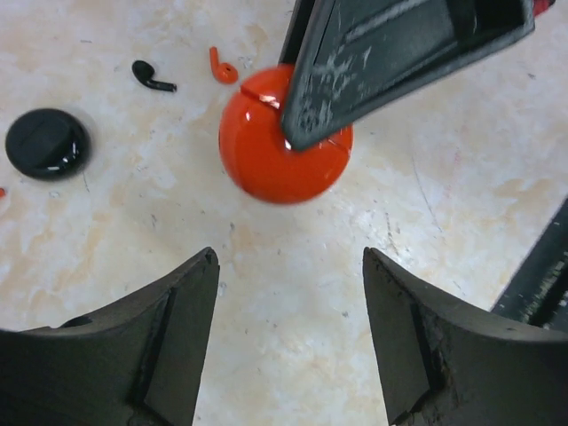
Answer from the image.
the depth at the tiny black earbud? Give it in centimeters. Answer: Roughly 24.4 cm.
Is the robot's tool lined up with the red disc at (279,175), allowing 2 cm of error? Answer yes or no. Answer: No.
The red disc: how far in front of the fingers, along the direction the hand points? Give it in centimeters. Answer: Roughly 0.5 cm.
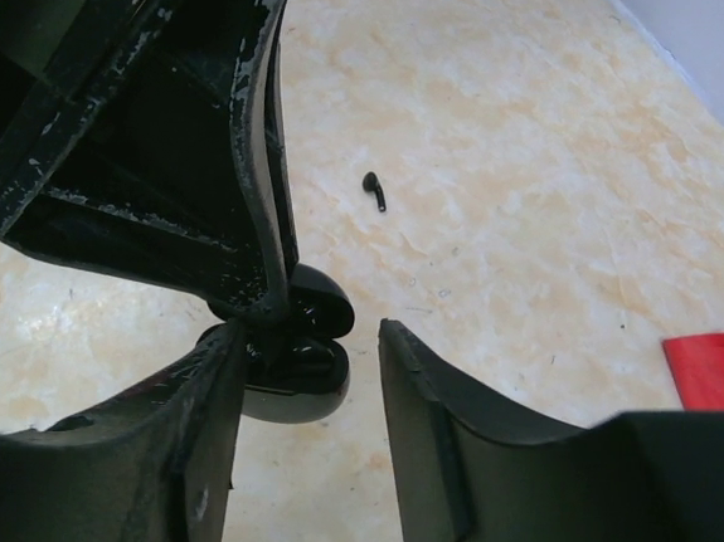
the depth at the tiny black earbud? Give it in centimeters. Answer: Roughly 38.9 cm.
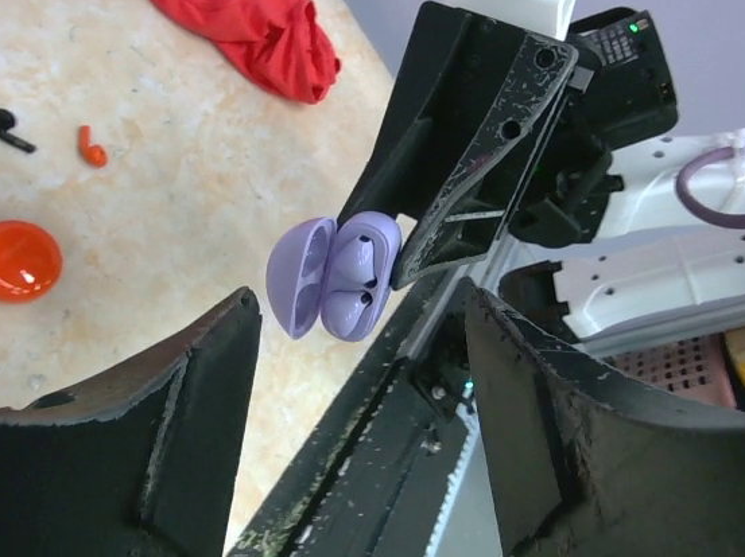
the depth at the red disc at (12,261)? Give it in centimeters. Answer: Roughly 29.5 cm.
